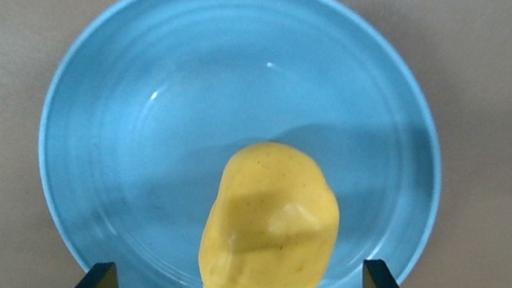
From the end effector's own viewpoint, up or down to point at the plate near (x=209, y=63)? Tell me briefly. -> Up, in its own frame.
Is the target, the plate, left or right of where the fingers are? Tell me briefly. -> Left for the plate.
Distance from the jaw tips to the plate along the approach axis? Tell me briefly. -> About 0.056 m, forward only.
